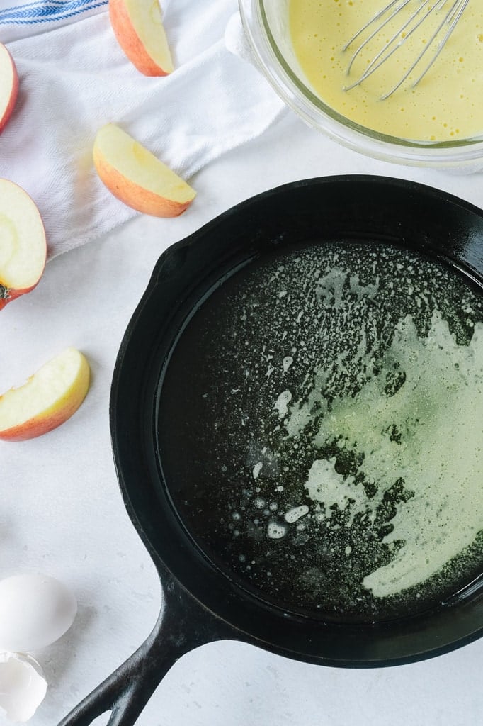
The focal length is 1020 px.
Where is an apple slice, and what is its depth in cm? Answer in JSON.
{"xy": [139, 175], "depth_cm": 56.6}
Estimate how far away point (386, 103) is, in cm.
53.0
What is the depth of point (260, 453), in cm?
58.0
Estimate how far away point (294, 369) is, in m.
0.58
